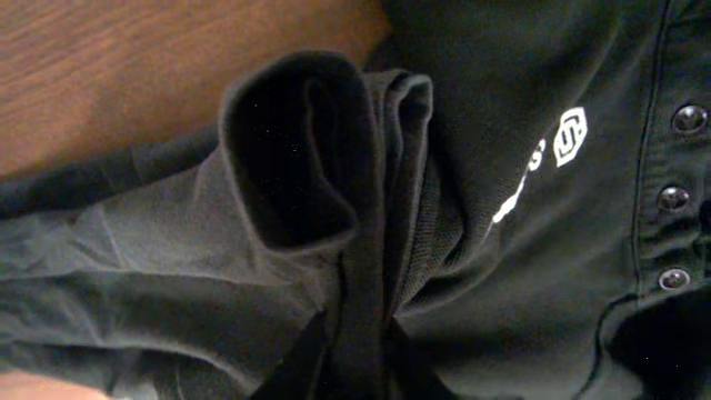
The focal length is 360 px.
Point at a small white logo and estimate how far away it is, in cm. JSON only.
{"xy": [571, 133], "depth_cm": 16.6}
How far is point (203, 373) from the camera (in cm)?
22.1
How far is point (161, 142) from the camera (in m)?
0.20
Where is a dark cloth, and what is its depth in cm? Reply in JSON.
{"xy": [401, 239], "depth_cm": 11.4}
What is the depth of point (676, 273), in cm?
18.0
